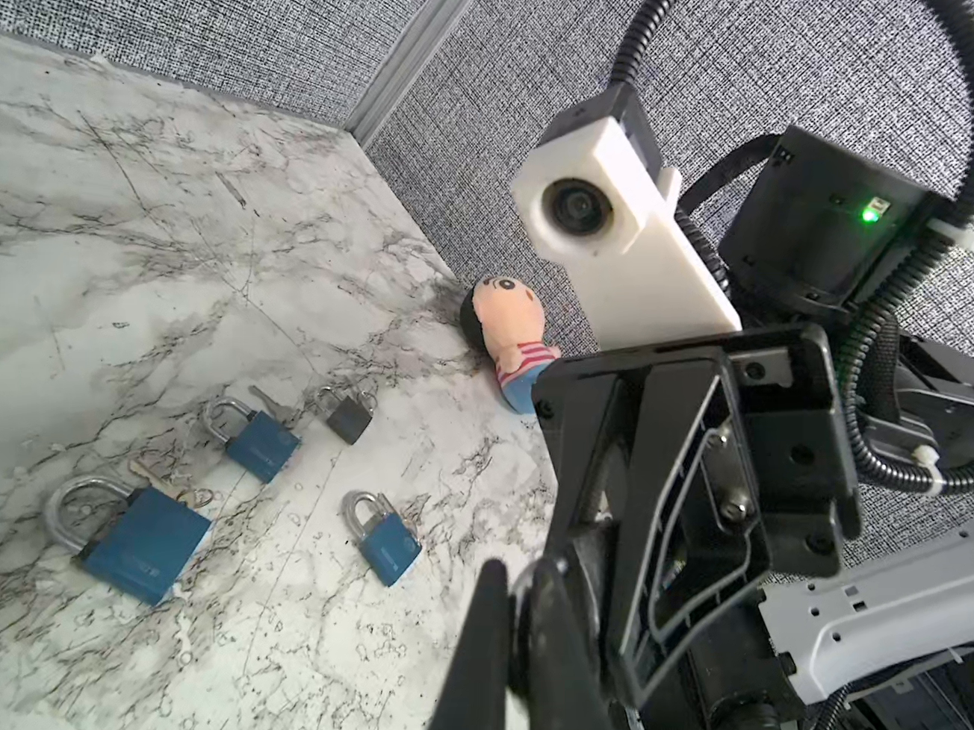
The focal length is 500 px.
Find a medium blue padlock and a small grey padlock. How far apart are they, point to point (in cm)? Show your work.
Medium blue padlock: pixel (261, 448), depth: about 33.3 cm
Small grey padlock: pixel (351, 414), depth: about 41.3 cm
Offset across the image: about 3.4 cm
Depth offset = 41.3 - 33.3 = 8.0 cm
Total distance = sqrt(offset across the image^2 + depth offset^2) = sqrt(3.4^2 + 8.0^2) = 8.7 cm
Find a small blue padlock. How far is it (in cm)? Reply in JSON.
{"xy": [141, 554], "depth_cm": 25.0}
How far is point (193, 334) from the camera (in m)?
0.37
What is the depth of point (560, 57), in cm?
72.0
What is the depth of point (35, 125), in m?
0.38
